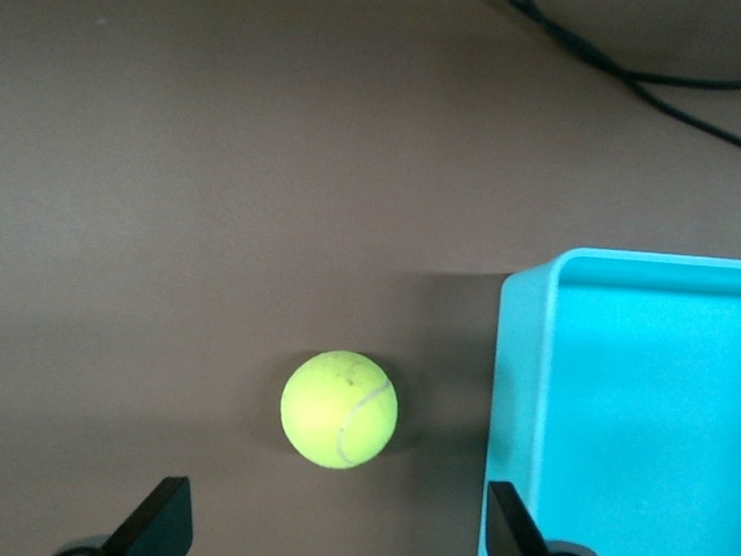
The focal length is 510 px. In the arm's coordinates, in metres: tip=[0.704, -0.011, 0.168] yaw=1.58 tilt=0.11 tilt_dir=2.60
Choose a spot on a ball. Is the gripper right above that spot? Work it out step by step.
Ball: pixel (340, 409)
Where the gripper would land: (342, 421)
Error right in the image ≈ -0.001 m
Error up in the image ≈ 0.006 m
Image right, in the arm's axes = (cos(yaw), sin(yaw)) = (cos(1.58), sin(1.58)) = (-0.009, 1.000)
Image up, in the arm's axes = (-sin(yaw), cos(yaw)) = (-1.000, -0.009)
Move = error right × image right + error up × image up = -0.001 × (-0.009, 1.000) + 0.006 × (-1.000, -0.009) = (-0.006, -0.001) m
New position = tip + move = (0.704, -0.011) + (-0.006, -0.001) = (0.698, -0.012) m
Distance to move = √((-0.006)² + (-0.001)²) = 0.006 m
Lined up (within 0.02 m)? 0.006 < 0.02, so yes
